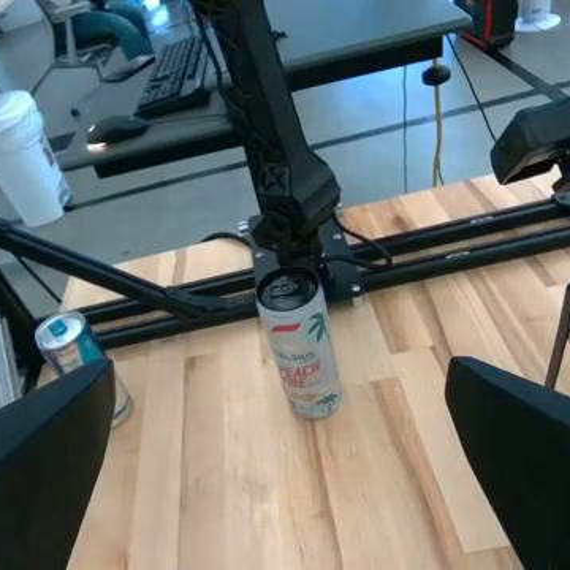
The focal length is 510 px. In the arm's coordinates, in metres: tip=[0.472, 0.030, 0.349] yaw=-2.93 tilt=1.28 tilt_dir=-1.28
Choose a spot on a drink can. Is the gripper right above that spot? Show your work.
Drink can: pixel (64, 334)
Going straight down, the gripper lands: below the picture
Error right in the picture ≈ -0.235 m
Error up in the picture ≈ 0.286 m
Picture right, in the arm's axes = (cos(yaw), sin(yaw)) = (cos(-2.93), sin(-2.93)) = (-0.978, -0.210)
Picture up, in the arm's axes = (-sin(yaw), cos(yaw)) = (0.210, -0.978)
Move = error right × picture right + error up × picture up = -0.235 × (-0.978, -0.210) + 0.286 × (0.210, -0.978) = (0.290, -0.230) m
New position = tip + move = (0.472, 0.030) + (0.290, -0.230) = (0.762, -0.200) m
Length of the move = √(0.290² + (-0.230)²) = 0.370 m
Lined up (within 0.02 m)? 0.370 ≥ 0.02, so no
